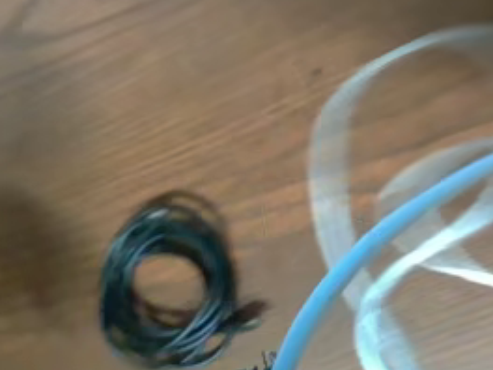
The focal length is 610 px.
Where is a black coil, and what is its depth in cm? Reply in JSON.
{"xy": [169, 337], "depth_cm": 41.3}
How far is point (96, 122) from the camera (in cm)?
46.2
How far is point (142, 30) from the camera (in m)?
0.459
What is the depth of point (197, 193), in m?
0.425
